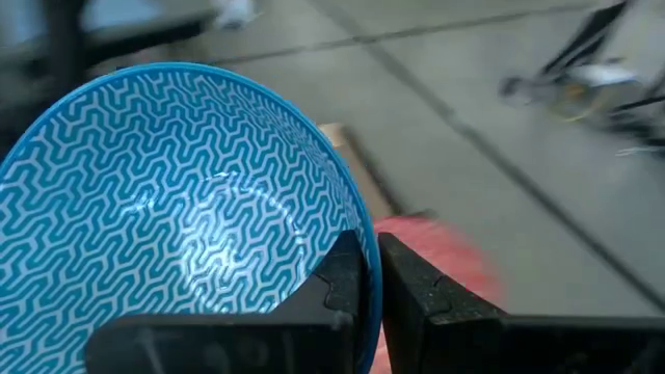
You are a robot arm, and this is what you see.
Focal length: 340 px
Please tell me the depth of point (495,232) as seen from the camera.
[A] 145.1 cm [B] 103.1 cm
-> A
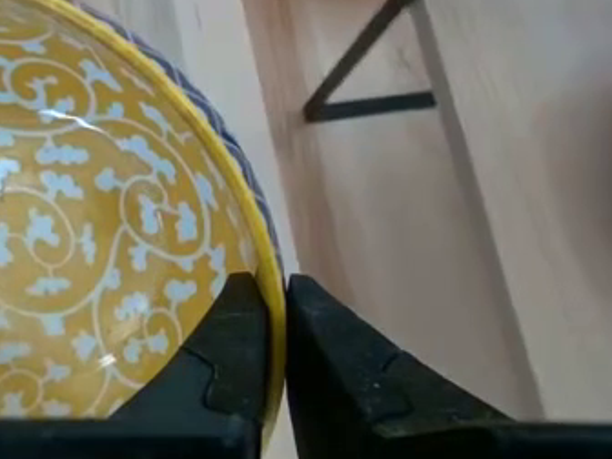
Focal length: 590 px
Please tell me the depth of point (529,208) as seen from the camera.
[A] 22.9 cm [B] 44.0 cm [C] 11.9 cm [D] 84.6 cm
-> A
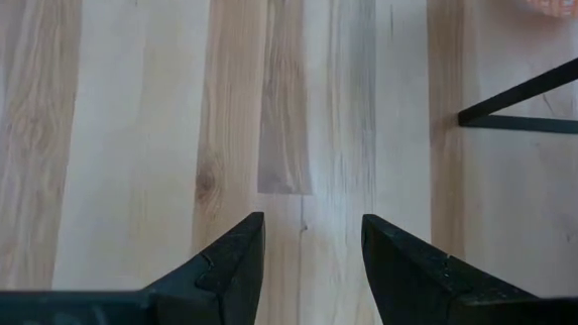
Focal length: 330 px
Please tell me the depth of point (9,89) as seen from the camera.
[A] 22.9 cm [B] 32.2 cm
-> A
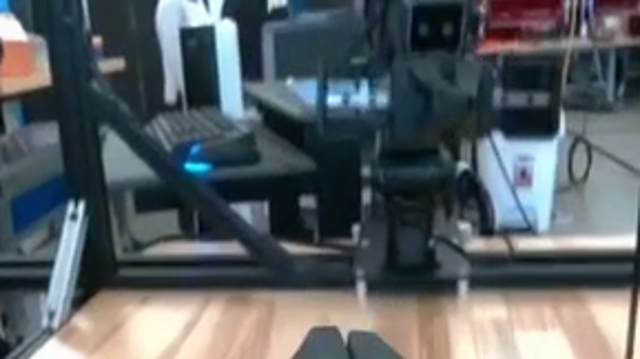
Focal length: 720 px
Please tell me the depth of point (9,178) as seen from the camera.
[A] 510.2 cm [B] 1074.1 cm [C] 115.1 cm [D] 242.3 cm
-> D
